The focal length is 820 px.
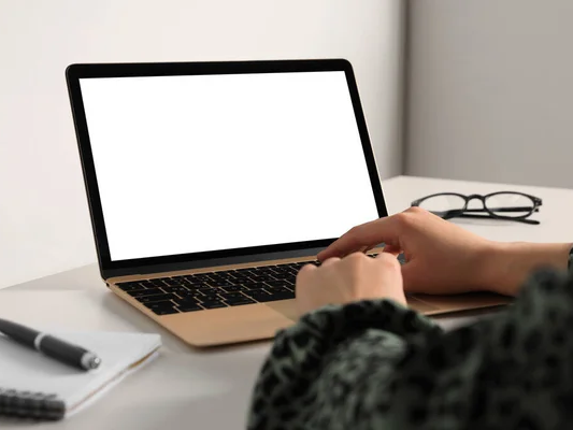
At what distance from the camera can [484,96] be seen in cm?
325

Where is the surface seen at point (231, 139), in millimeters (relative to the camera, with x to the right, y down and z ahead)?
(-69, -95, 1025)

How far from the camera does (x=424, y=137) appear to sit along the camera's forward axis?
347cm

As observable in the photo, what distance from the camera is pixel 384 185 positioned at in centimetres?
166

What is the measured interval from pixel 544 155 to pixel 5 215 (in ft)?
6.93

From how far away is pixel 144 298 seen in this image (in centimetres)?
83

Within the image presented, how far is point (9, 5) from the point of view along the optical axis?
5.74ft

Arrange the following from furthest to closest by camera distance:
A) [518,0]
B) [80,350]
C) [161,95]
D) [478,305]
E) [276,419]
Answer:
[518,0] → [161,95] → [478,305] → [80,350] → [276,419]

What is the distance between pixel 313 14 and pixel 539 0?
88 cm

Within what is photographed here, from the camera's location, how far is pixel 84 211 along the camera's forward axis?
2059 mm

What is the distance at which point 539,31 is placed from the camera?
3068 mm

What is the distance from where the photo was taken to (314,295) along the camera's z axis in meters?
0.69

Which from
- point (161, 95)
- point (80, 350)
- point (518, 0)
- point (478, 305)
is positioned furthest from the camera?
point (518, 0)

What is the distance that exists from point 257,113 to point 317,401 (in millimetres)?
654

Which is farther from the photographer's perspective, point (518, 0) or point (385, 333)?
point (518, 0)

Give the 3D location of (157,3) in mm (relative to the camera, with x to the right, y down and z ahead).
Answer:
(-345, -565, 2197)

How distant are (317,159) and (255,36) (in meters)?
1.60

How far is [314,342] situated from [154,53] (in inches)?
71.7

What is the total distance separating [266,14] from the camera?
2632 mm

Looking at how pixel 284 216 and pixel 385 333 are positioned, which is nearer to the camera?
pixel 385 333

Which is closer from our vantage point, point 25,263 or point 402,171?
point 25,263

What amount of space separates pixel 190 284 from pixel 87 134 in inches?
8.4

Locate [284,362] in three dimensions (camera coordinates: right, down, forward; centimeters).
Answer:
(0, 9, 48)
